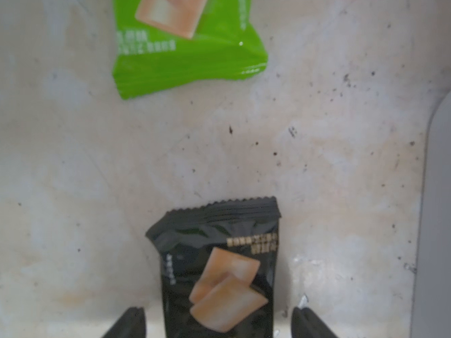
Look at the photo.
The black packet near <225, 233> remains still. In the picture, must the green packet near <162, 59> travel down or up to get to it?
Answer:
down
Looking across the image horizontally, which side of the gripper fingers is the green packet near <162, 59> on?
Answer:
left
